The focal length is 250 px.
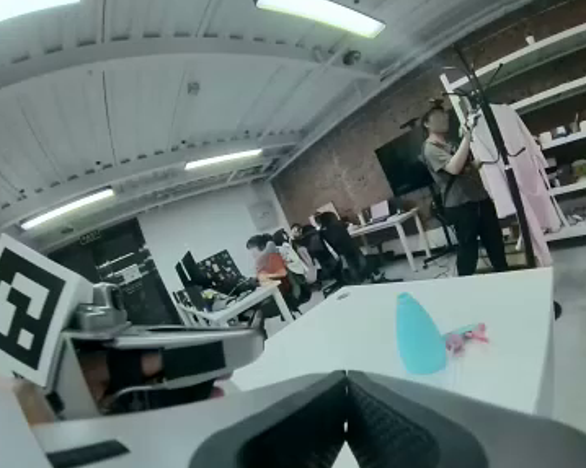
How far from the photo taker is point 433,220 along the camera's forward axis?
330.1 cm

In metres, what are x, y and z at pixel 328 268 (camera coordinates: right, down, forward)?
(0.518, 0.503, 3.555)

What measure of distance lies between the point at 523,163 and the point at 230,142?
4274 millimetres

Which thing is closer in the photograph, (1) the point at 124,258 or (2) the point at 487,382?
(2) the point at 487,382

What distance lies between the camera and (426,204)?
3.297 meters

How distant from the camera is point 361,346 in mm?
548

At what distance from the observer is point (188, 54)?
1937mm

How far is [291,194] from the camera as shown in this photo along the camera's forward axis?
6060 millimetres

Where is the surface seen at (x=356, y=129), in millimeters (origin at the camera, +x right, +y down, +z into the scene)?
(1043, -1830, 4018)

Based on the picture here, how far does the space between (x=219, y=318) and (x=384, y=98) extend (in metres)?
3.729

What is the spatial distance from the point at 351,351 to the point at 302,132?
5.167 m

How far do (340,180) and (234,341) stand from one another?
4.735 meters

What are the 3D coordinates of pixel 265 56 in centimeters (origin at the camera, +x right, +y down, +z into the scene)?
(-35.2, -183.4, 232.1)

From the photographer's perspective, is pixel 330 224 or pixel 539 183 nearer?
pixel 539 183

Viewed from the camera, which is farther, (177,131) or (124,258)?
(124,258)

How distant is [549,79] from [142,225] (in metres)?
6.928

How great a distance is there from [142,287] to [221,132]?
347.9cm

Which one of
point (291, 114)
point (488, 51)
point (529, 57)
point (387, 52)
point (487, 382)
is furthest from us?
point (291, 114)

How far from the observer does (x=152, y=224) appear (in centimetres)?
512.1

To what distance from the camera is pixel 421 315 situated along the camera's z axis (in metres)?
0.381

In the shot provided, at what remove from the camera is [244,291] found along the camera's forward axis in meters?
2.219

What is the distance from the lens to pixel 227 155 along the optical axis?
13.333 feet

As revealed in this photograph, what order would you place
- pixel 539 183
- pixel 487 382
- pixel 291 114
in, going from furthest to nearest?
pixel 291 114 → pixel 539 183 → pixel 487 382
